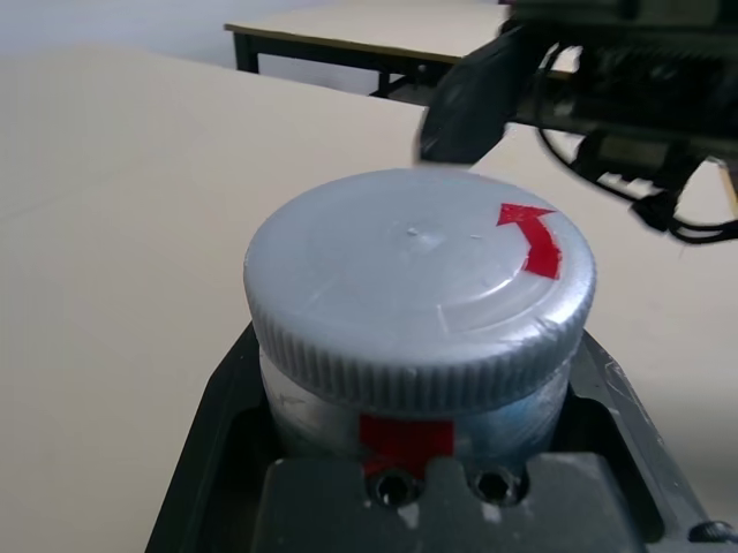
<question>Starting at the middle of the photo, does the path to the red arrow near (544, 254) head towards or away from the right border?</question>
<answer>towards</answer>
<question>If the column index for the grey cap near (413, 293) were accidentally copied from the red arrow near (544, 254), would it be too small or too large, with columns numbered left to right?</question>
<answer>too large</answer>
